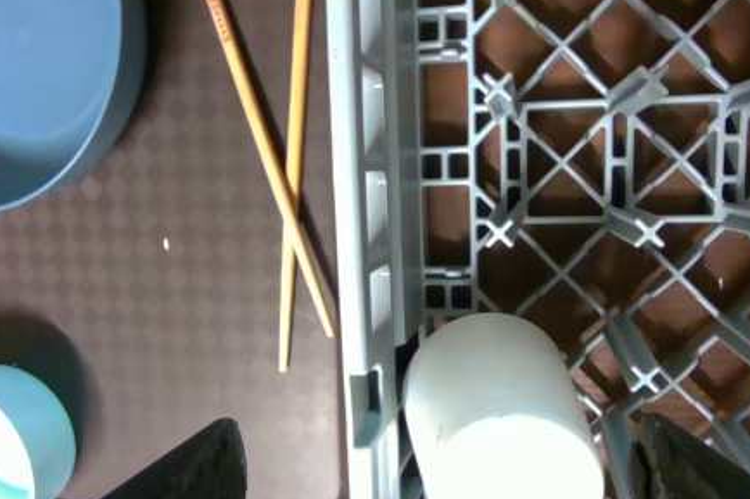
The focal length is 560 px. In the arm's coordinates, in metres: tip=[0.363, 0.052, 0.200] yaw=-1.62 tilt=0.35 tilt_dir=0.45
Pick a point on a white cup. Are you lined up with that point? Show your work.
White cup: pixel (496, 425)
Spot straight below the gripper: (496, 282)
Gap right in the picture: about 0.007 m
Gap up in the picture: about -0.028 m
Picture right, in the arm's axes = (cos(yaw), sin(yaw)) = (cos(-1.62), sin(-1.62)) = (-0.049, -0.999)
Picture up, in the arm's axes = (-sin(yaw), cos(yaw)) = (0.999, -0.049)
Move = gap right * picture right + gap up * picture up = 0.007 * (-0.049, -0.999) + (-0.028) * (0.999, -0.049) = (-0.028, -0.006) m
Goal = tip + move = (0.363, 0.052) + (-0.028, -0.006) = (0.335, 0.046) m
Length of the move = sqrt((-0.028)^2 + (-0.006)^2) = 0.029 m
Lined up (within 0.02 m)? 0.029 >= 0.02, so no
